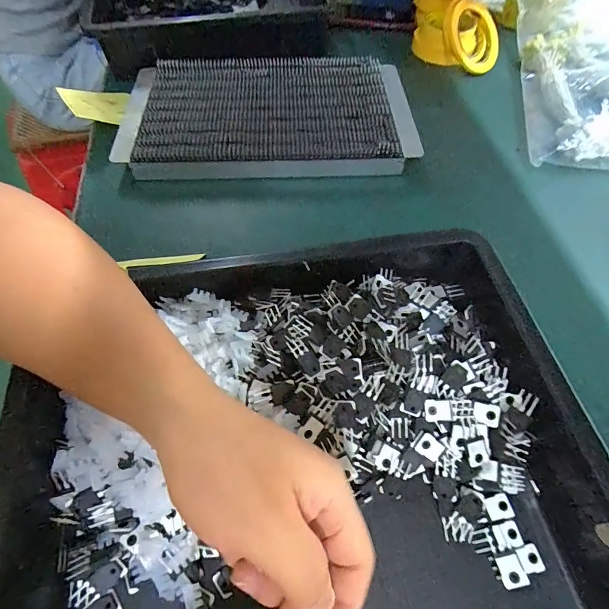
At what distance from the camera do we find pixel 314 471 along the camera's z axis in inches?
6.74

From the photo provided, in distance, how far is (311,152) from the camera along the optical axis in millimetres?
450

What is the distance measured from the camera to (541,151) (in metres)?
0.496

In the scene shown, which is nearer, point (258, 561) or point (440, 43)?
point (258, 561)

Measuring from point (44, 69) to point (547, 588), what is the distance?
114.7 centimetres

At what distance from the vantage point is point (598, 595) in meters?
0.246

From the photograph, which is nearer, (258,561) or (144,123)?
(258,561)

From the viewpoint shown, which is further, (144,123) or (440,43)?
(440,43)

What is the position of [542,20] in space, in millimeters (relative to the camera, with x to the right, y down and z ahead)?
(421, -503, 655)

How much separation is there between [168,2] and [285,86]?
14.04 inches

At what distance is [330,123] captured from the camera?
0.478 m

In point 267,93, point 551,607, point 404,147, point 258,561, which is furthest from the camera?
point 267,93

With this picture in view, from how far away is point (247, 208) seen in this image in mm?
448

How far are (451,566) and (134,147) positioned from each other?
0.514m

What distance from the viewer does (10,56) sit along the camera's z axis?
75.0 centimetres

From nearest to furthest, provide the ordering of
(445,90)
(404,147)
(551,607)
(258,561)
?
(258,561)
(551,607)
(404,147)
(445,90)

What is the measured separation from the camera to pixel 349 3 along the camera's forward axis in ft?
2.515

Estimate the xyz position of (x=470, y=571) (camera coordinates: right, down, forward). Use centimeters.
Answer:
(11.4, 18.3, 25.3)

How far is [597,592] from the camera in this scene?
24.7 cm

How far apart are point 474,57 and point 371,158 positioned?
14.06 inches

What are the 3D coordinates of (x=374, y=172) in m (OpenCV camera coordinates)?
(0.087, -0.164, 0.460)

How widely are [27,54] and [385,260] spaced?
93.6cm

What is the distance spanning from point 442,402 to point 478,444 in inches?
1.50
